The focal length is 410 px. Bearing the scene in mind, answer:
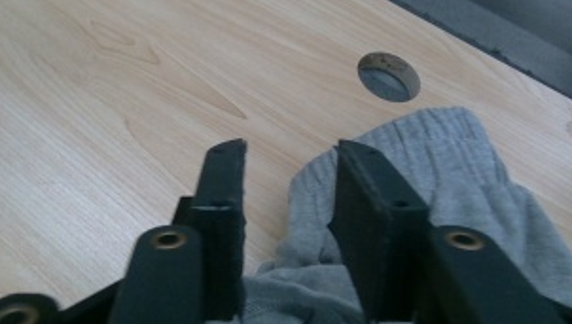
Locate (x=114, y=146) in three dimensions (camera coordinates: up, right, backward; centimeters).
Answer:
(0.9, -10.1, -23.6)

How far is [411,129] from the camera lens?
0.191m

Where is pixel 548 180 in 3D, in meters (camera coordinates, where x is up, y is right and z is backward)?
(-0.013, 0.181, -0.299)

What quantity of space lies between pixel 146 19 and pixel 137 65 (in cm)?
4.5

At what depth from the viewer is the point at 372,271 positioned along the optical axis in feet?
0.260

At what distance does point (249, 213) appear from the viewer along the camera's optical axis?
23.5 cm

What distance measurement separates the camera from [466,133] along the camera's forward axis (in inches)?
7.56

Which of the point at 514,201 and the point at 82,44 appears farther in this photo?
the point at 82,44

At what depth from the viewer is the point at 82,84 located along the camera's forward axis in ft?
0.826

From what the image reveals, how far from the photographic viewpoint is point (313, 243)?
0.592 feet

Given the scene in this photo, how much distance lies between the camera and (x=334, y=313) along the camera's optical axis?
0.142 metres

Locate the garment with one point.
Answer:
(464, 179)

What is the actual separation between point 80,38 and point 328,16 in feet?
0.629

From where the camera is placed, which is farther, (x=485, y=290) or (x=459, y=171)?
(x=459, y=171)

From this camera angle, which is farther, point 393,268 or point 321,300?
point 321,300

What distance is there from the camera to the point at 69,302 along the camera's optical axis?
0.190 meters

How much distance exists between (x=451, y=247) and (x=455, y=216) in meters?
0.105
